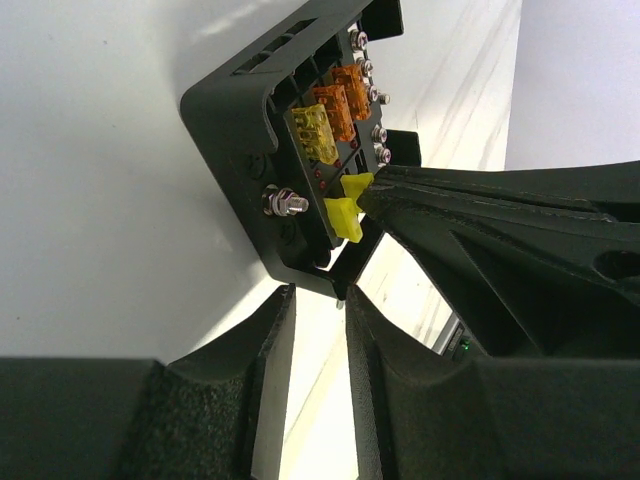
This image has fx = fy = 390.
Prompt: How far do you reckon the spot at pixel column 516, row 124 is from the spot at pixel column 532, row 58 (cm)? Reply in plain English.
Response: Straight-line distance, the spot at pixel column 516, row 124 to the spot at pixel column 532, row 58: 8.8 centimetres.

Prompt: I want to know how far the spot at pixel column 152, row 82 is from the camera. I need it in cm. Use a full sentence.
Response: Relative to the camera, the spot at pixel column 152, row 82 sits at a depth of 10.4 centimetres.

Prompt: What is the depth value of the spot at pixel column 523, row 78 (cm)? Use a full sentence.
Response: The z-distance from the camera to the spot at pixel column 523, row 78 is 52.8 centimetres.

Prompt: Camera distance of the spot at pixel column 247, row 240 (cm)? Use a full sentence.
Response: The camera is separated from the spot at pixel column 247, row 240 by 14.5 centimetres.

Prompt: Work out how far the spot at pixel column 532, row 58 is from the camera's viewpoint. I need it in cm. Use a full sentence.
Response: In this image, the depth of the spot at pixel column 532, row 58 is roughly 51.1 centimetres.

